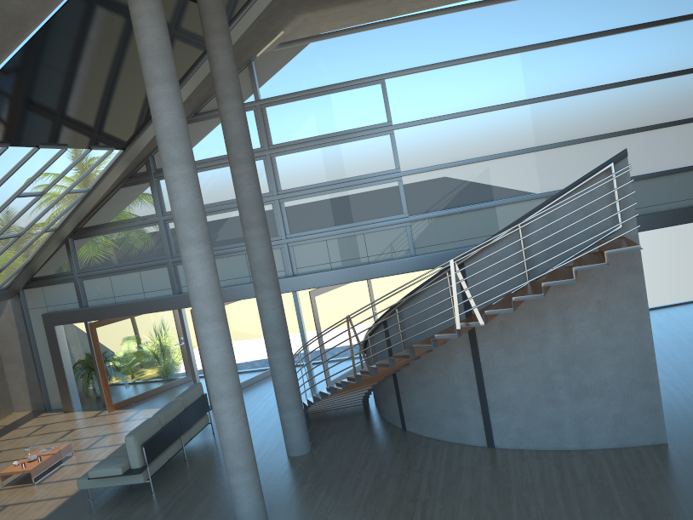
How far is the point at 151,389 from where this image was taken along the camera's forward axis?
1695cm

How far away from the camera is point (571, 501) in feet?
26.9

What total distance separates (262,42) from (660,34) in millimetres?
7402

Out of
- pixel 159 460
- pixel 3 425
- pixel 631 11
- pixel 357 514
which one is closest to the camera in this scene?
pixel 357 514

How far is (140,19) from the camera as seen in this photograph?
27.6 ft

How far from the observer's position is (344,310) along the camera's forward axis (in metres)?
15.4

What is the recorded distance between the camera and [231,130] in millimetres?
10785

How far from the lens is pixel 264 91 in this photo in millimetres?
14720

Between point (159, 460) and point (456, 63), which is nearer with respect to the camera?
point (159, 460)

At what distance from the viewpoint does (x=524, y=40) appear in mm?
14194

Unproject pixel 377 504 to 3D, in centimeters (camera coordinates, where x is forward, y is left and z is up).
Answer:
(903, -37, -294)

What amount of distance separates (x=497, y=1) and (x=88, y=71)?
25.1ft

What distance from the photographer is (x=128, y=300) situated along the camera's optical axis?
16111 millimetres

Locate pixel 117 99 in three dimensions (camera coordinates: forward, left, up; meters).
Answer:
(11.80, 3.56, 2.51)

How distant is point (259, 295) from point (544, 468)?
4605mm

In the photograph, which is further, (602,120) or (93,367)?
(93,367)

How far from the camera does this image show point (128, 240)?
1589 cm

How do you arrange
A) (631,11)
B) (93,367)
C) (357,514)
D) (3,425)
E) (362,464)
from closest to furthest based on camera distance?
(357,514) → (362,464) → (631,11) → (3,425) → (93,367)

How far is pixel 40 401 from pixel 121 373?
2581 mm

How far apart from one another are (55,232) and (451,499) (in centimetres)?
1023

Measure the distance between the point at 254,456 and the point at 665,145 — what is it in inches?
393

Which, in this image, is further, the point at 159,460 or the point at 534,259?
the point at 159,460

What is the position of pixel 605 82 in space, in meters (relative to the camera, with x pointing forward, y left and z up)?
(14.23, -4.85, 3.31)
